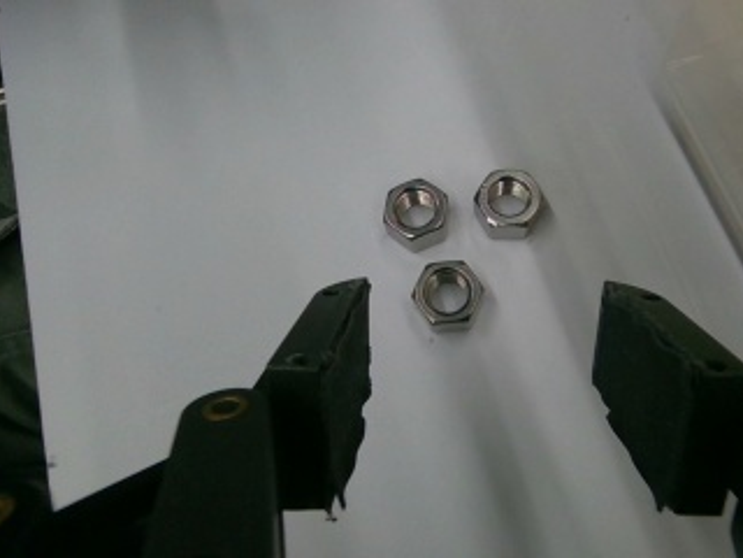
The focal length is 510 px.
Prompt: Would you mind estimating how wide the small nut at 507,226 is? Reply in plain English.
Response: The breadth of the small nut at 507,226 is about 22mm.

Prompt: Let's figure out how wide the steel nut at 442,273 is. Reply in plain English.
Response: The physical width of the steel nut at 442,273 comes out to 21mm.

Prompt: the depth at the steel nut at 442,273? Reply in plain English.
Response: The camera's distance to the steel nut at 442,273 comes out to 168mm.

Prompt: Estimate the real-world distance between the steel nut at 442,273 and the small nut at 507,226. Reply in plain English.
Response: The Euclidean distance from the steel nut at 442,273 to the small nut at 507,226 measures 27mm.

